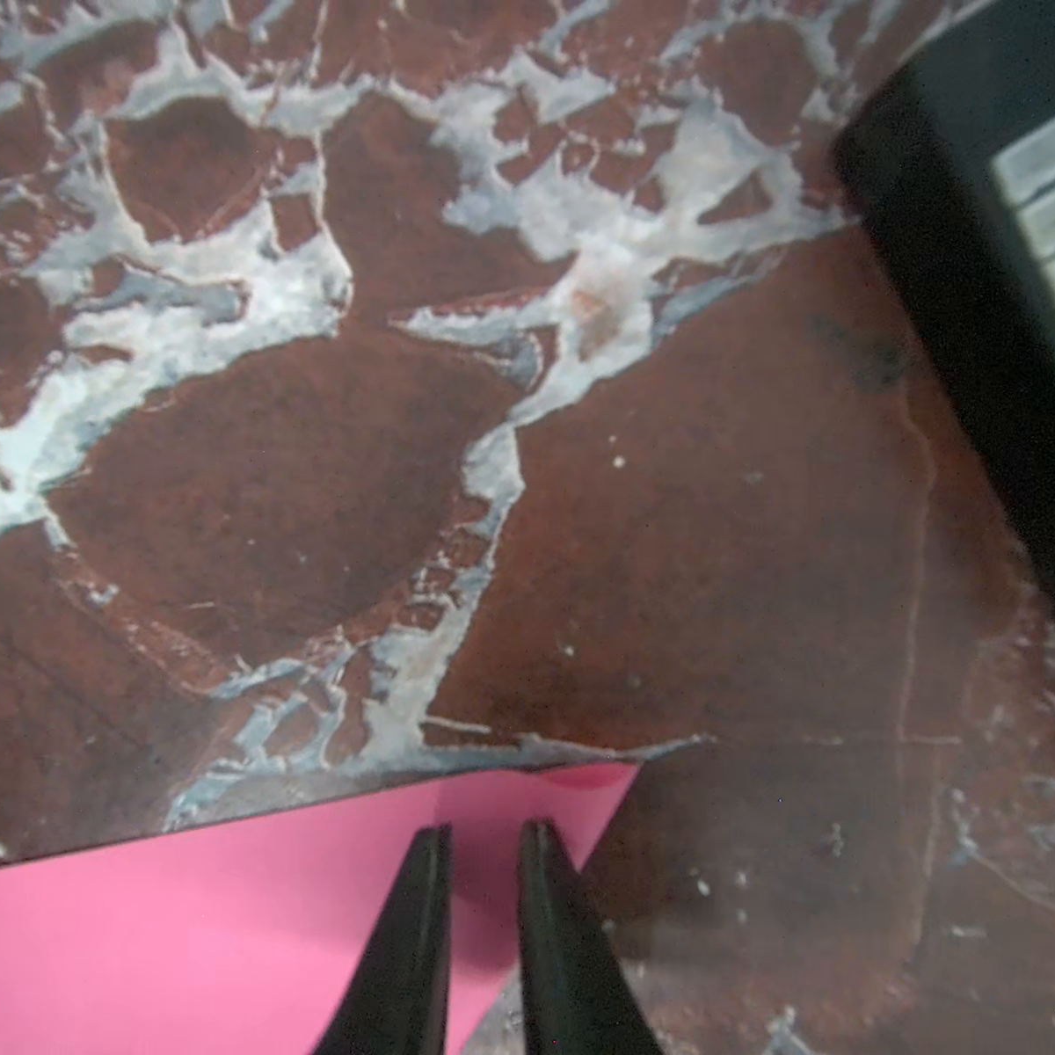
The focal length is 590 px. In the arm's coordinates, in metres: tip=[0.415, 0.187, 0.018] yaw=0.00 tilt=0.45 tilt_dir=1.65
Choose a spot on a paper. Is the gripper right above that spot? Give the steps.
Paper: pixel (171, 942)
Going straight down, the gripper lands at: (485, 849)
Gap right in the image: about -0.054 m
Gap up in the image: about -0.018 m
Image right, in the arm's axes = (cos(yaw), sin(yaw)) = (cos(0.00), sin(0.00)) = (1.000, 0.000)
Image up, in the arm's axes = (-sin(yaw), cos(yaw)) = (0.000, 1.000)
Move = gap right * image right + gap up * image up = -0.054 * (1.000, 0.000) + (-0.018) * (0.000, 1.000) = (-0.054, -0.018) m
Target = tip + move = (0.415, 0.187) + (-0.054, -0.018) = (0.361, 0.169) m
Distance to move = sqrt((-0.054)^2 + (-0.018)^2) = 0.057 m
Lined up (within 0.02 m)? 0.057 >= 0.02, so no
